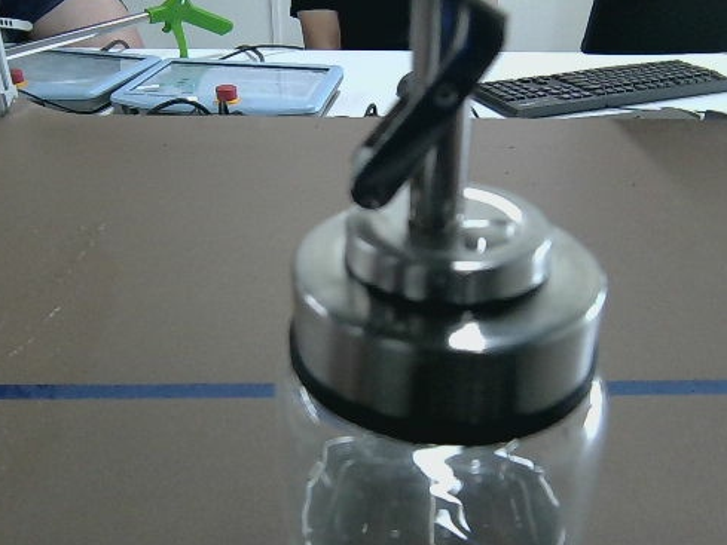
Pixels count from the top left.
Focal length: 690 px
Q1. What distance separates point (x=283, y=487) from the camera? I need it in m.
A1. Roughly 0.282m.

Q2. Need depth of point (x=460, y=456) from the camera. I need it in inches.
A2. Roughly 4.5in.

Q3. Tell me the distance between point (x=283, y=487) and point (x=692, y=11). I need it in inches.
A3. Roughly 28.5in.

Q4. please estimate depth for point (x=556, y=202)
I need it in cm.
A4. Roughly 52.1cm.

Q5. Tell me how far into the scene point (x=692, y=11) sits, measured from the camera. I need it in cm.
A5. Roughly 75.7cm.

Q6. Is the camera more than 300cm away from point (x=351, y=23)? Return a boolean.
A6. False

